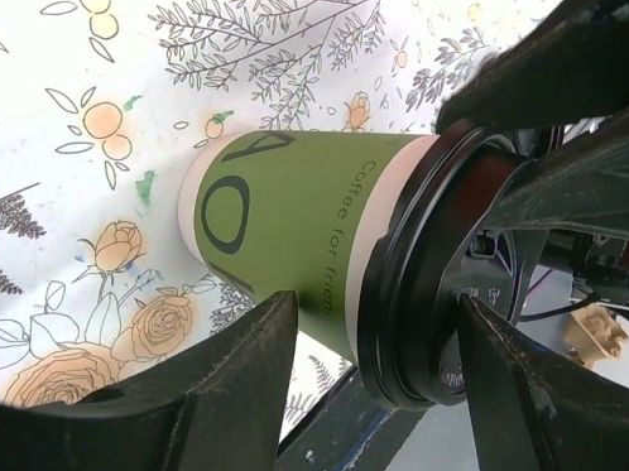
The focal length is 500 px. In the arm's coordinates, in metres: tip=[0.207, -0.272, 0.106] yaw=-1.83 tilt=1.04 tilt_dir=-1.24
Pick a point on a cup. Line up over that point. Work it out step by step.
Cup: pixel (289, 234)
Where the gripper would land: (200, 242)
Error right in the picture ≈ -0.011 m (as if seen from straight overhead; perspective puts the point's pixel right of the landing spot)
Error up in the picture ≈ 0.022 m
Picture right, in the arm's axes = (cos(yaw), sin(yaw)) = (cos(-1.83), sin(-1.83)) = (-0.256, -0.967)
Picture up, in the arm's axes = (-sin(yaw), cos(yaw)) = (0.967, -0.256)
Move = error right · picture right + error up · picture up = -0.011 · (-0.256, -0.967) + 0.022 · (0.967, -0.256) = (0.024, 0.005) m
New position = tip + move = (0.207, -0.272) + (0.024, 0.005) = (0.231, -0.267) m
Distance to move = √(0.024² + 0.005²) = 0.025 m
Lined up before the move (within 0.02 m)? 0.025 ≥ 0.02, so no
